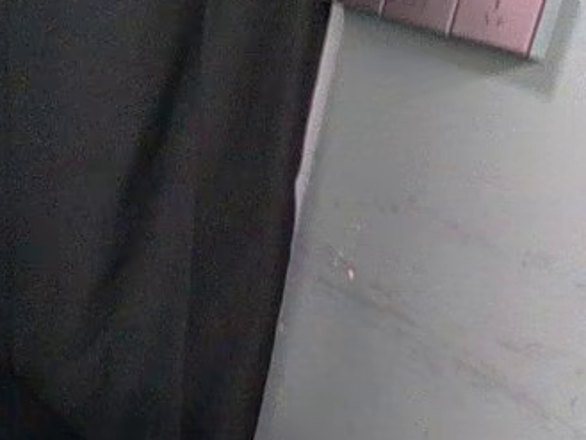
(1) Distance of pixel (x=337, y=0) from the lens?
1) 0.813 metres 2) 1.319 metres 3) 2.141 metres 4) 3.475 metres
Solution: 1
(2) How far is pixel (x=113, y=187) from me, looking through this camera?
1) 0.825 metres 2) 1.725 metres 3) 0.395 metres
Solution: 1
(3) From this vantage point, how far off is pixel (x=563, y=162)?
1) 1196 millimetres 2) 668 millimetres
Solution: 2
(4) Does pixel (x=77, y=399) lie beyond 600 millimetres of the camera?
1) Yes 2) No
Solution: 1
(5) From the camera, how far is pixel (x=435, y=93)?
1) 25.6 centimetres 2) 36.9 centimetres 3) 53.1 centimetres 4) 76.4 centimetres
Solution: 4
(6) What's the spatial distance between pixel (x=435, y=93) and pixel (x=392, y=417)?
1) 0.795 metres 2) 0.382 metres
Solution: 2
